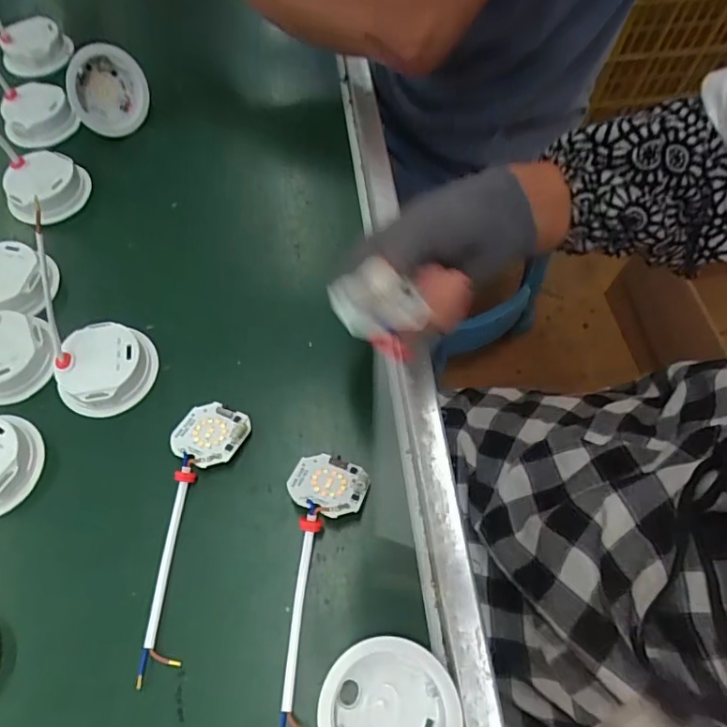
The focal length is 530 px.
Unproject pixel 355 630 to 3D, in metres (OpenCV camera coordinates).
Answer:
(-0.005, 0.159, 0.312)

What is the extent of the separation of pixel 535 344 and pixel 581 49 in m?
0.779

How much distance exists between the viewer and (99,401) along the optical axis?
1.162 feet

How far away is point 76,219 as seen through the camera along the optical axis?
0.460 m

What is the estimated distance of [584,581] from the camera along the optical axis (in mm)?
405

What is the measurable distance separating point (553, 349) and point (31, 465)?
1.181m

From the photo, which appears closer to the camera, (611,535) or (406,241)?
(406,241)

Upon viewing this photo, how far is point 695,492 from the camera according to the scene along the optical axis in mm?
350

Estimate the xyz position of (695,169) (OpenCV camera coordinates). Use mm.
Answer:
(221, -130, 369)

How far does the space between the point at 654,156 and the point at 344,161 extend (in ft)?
1.397

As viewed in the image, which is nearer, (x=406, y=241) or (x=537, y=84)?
(x=406, y=241)

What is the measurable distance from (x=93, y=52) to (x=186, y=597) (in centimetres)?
46.5

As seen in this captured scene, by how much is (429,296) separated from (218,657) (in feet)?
0.794

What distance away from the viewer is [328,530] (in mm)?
331

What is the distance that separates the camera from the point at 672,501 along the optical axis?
35.8 cm

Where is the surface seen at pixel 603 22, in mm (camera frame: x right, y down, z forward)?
(243, -347, 559)

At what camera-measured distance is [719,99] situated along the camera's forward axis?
14.04 inches

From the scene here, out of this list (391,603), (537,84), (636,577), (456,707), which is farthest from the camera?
(537,84)

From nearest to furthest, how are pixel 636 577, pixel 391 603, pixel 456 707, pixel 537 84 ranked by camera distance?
pixel 456 707
pixel 391 603
pixel 636 577
pixel 537 84

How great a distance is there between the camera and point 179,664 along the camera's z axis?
11.67 inches

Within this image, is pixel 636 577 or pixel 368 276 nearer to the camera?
pixel 368 276

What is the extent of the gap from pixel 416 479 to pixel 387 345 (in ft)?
0.378

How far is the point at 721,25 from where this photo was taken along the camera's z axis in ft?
4.211
